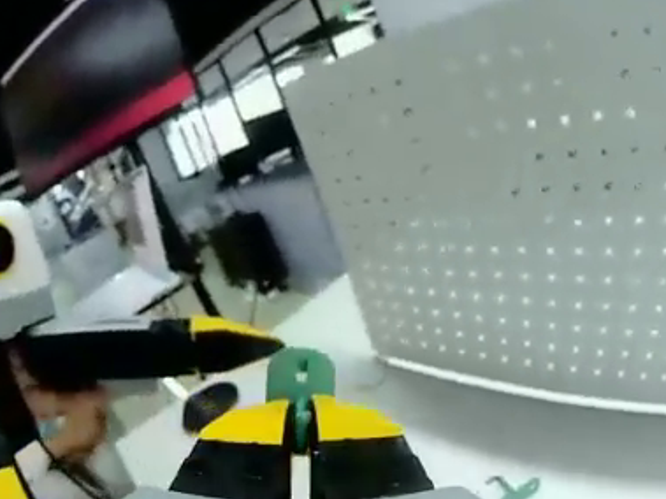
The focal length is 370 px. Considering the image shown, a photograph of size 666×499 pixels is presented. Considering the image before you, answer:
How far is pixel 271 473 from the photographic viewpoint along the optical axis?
68 mm

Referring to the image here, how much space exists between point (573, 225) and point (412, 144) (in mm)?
152

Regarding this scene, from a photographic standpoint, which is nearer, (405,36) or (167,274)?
(405,36)

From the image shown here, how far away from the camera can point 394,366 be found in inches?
18.71

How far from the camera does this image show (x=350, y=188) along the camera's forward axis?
0.380 meters

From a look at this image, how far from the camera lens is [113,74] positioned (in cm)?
55.3

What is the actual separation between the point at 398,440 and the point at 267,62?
4.789 m

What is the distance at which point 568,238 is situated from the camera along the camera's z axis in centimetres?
25.1

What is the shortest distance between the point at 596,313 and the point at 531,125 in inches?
6.62

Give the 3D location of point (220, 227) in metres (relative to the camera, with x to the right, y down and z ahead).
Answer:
(-0.832, -0.159, 2.672)

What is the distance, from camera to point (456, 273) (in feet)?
1.130

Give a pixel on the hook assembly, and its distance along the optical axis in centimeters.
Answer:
(296, 378), 12.7 centimeters

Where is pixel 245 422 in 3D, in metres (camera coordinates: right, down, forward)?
(-0.022, 0.047, 0.090)

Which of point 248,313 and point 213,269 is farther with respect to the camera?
point 213,269

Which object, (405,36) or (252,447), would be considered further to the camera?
(405,36)

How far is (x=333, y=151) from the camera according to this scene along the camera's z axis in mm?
369

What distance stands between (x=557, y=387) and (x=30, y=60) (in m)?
1.105

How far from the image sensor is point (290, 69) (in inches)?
158.48
